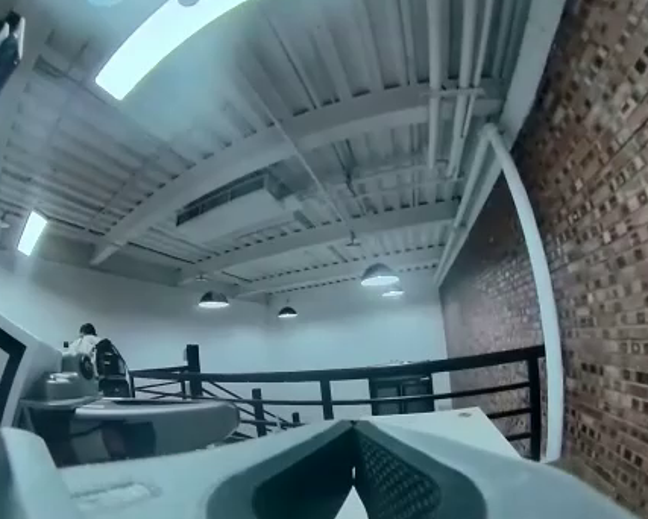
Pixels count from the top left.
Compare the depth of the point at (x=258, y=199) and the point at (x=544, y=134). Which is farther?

The point at (x=258, y=199)

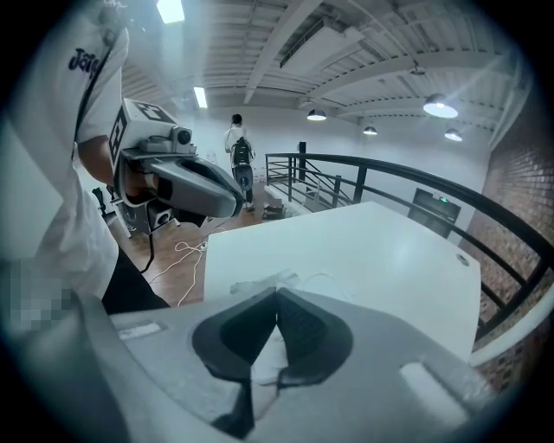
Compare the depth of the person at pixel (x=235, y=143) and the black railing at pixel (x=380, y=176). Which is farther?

The black railing

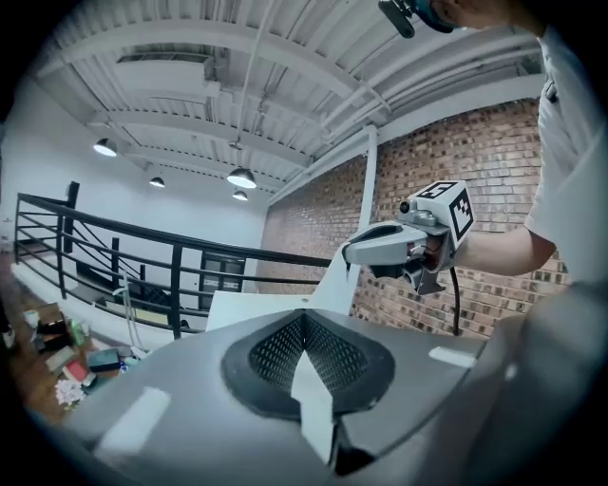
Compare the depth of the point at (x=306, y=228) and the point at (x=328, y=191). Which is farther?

The point at (x=306, y=228)

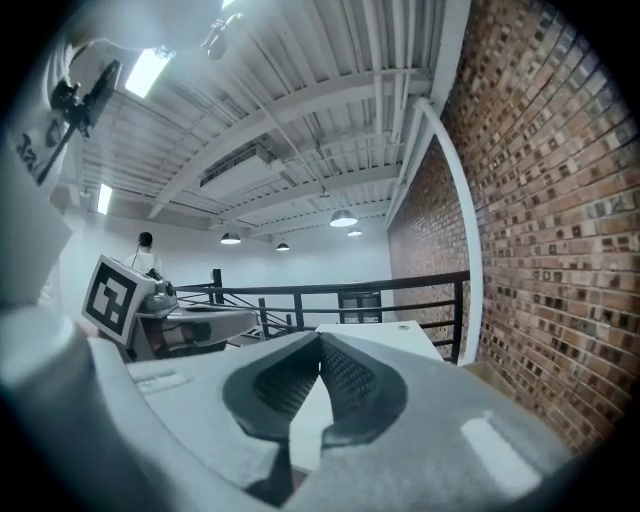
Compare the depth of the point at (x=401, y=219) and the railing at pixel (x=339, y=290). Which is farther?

The point at (x=401, y=219)

